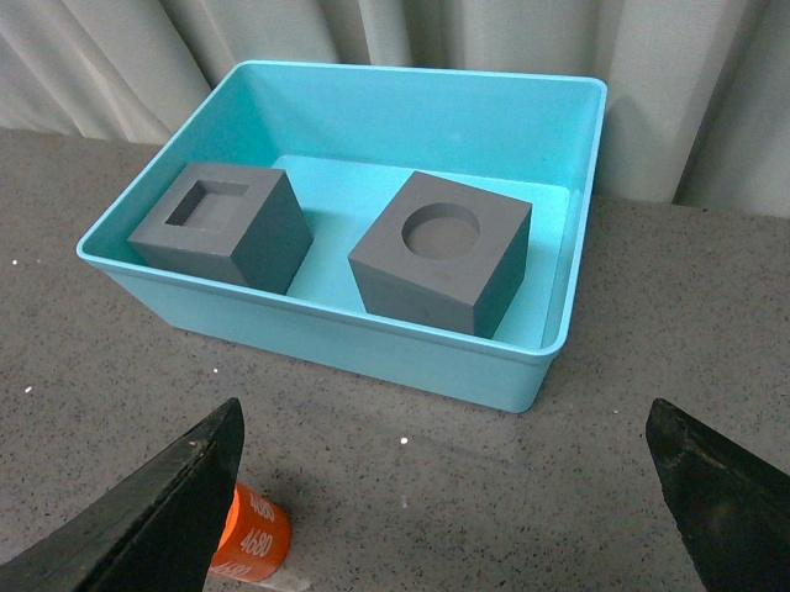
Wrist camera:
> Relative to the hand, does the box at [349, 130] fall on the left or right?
left
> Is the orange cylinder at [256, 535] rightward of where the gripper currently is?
no
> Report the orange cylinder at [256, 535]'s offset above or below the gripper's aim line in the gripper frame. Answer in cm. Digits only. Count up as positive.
-16.4
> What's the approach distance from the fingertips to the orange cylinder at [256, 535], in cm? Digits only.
8.3
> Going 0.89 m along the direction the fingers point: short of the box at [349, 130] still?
no
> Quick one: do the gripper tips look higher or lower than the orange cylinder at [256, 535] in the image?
higher
